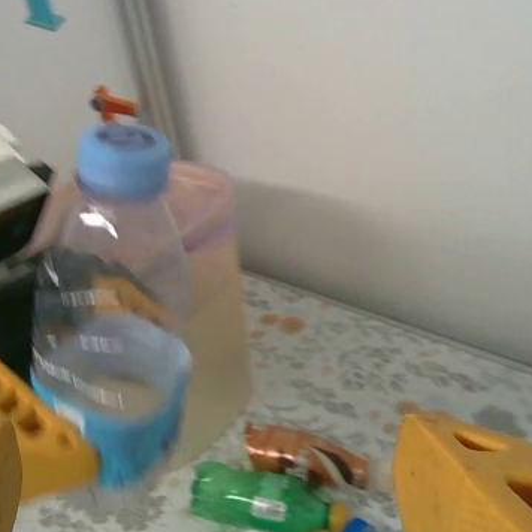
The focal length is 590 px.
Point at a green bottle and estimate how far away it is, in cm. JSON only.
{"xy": [229, 495], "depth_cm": 59.8}
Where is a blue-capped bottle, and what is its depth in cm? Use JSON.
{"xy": [114, 284], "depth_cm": 21.0}
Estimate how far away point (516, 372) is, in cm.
72.7
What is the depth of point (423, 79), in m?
0.69
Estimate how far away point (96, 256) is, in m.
0.21
